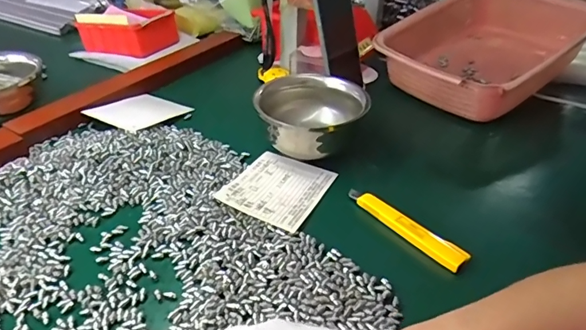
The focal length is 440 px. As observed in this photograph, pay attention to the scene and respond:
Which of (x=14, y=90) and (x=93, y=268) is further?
(x=14, y=90)

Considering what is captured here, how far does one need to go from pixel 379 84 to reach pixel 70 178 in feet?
1.429

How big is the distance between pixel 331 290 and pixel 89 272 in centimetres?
20.0

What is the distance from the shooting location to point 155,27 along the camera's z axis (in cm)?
69.0

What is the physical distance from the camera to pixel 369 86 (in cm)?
65.6

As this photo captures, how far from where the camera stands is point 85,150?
46.4 centimetres

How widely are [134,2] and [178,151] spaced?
0.417 meters

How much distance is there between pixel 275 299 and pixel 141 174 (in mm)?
209

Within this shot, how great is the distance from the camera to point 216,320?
1.055 ft

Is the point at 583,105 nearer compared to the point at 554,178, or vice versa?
the point at 554,178

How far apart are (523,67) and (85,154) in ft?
2.306

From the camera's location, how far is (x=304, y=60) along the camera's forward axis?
620 millimetres

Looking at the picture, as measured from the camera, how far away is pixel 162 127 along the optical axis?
54.2 cm

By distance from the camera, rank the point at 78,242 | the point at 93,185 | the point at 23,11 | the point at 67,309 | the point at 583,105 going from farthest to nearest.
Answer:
the point at 23,11 > the point at 583,105 > the point at 93,185 > the point at 78,242 > the point at 67,309

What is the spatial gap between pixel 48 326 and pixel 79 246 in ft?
0.267

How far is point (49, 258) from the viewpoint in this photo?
373 millimetres

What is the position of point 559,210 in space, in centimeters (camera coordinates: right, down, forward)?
(27.0, 4.6, 44.6)

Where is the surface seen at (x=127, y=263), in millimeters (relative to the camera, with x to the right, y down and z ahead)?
(-139, 83, 369)

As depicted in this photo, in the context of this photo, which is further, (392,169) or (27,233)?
(392,169)

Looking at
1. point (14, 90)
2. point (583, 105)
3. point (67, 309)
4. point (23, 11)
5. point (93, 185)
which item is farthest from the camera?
point (23, 11)

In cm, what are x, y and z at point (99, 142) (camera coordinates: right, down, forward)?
(-21.1, -2.4, 47.9)

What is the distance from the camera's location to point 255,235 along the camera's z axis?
0.394 metres

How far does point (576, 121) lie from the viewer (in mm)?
596
